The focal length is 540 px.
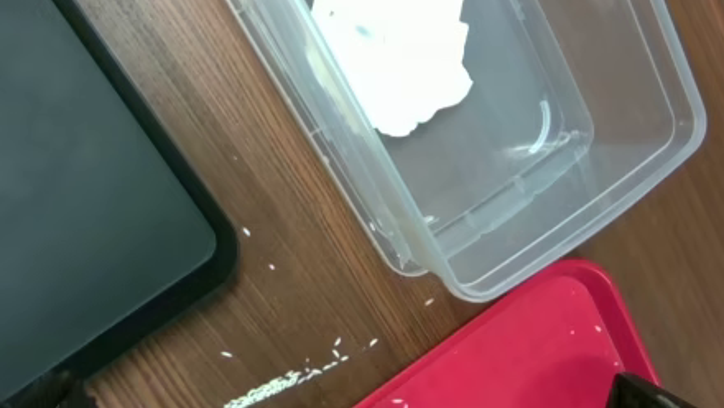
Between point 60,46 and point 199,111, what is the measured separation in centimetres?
8.2

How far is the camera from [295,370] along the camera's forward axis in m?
0.344

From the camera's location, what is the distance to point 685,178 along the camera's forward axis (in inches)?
17.35

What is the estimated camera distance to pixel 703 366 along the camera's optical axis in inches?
18.00

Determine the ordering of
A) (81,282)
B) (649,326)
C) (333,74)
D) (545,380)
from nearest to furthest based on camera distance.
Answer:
(333,74), (81,282), (545,380), (649,326)

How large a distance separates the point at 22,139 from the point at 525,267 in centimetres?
28.0

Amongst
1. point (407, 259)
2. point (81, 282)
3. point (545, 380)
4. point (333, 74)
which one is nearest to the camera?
point (333, 74)

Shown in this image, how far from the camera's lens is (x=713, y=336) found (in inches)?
18.06

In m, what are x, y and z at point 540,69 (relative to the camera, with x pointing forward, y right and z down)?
(0.387, 0.128, -0.096)

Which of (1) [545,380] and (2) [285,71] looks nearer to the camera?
(2) [285,71]

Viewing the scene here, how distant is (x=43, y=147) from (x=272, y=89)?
13.4cm

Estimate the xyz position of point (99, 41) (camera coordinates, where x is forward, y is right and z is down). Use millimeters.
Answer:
(299, -149, -92)

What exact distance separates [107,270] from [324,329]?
0.138 m

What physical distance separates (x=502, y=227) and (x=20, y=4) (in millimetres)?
317

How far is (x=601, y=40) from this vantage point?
33.9 centimetres

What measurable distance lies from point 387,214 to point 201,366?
14.9cm

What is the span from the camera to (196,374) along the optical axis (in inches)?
12.77

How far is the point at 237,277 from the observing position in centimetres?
33.0

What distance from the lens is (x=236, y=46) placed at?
324 millimetres

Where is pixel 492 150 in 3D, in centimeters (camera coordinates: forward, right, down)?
(37.9, 9.2, -3.7)

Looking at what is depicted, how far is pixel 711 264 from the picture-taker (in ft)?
1.490
